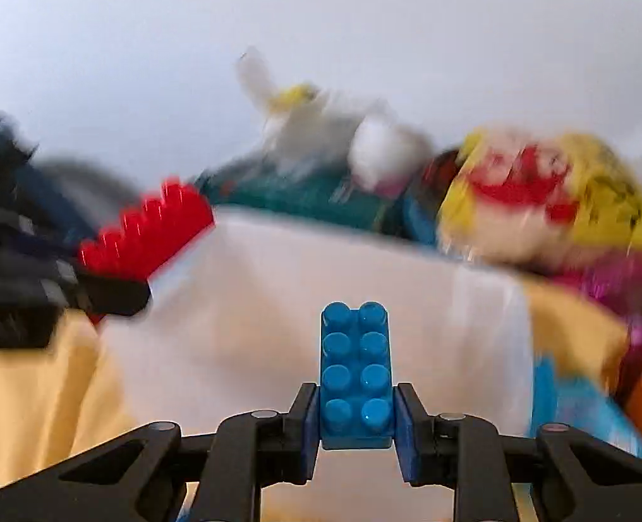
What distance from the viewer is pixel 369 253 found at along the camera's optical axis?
370 millimetres

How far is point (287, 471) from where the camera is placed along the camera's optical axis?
9.4 cm

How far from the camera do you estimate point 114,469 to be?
77 mm

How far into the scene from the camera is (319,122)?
62.4 cm

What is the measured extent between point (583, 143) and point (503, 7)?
23.5 centimetres

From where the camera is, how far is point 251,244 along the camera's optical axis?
0.405 m

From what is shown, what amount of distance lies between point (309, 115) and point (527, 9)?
13.51 inches

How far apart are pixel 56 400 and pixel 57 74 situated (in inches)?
34.61

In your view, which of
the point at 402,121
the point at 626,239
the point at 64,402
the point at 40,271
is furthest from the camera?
the point at 402,121

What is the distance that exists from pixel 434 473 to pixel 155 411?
0.848ft

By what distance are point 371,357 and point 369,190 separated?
505mm

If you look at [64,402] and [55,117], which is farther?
[55,117]

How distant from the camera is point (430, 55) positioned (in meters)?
0.632

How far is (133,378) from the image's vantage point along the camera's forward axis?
292 mm

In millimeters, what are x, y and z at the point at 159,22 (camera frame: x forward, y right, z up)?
(772, -311, 451)

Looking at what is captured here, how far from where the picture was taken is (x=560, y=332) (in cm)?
37.5

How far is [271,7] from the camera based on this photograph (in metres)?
0.693

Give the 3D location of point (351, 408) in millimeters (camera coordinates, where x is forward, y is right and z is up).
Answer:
(130, 8, -42)

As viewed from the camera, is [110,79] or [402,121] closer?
[402,121]

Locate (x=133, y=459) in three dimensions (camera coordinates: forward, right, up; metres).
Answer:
(0.080, -0.037, -0.038)

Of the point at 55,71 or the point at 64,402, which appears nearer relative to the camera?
the point at 64,402

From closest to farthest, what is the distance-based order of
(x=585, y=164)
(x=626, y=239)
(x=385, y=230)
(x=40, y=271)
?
1. (x=40, y=271)
2. (x=626, y=239)
3. (x=585, y=164)
4. (x=385, y=230)
